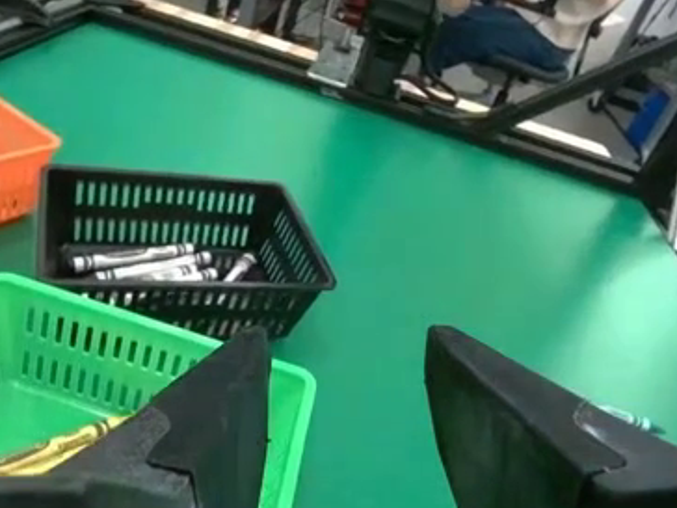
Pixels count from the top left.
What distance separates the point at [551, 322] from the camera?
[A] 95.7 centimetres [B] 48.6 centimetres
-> B
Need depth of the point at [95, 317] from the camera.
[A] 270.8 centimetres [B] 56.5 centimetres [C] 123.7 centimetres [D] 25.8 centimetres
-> D
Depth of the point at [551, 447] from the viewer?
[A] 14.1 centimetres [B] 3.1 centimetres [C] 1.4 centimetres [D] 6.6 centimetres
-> D
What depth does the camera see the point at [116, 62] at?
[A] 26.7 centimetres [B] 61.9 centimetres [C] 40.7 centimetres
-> B
